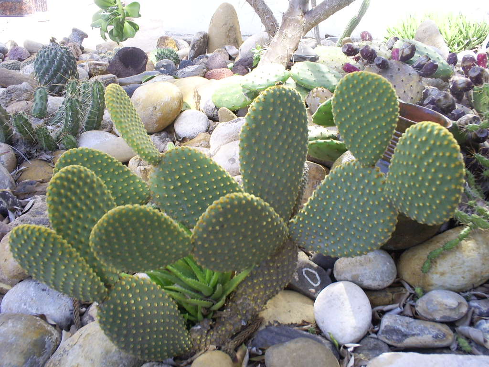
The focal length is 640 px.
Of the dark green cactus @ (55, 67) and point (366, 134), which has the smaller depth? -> Point (366, 134)
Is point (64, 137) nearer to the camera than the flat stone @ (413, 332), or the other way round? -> The flat stone @ (413, 332)
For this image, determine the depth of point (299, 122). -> 645 millimetres
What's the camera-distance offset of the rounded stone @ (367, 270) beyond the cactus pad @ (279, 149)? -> 102 millimetres
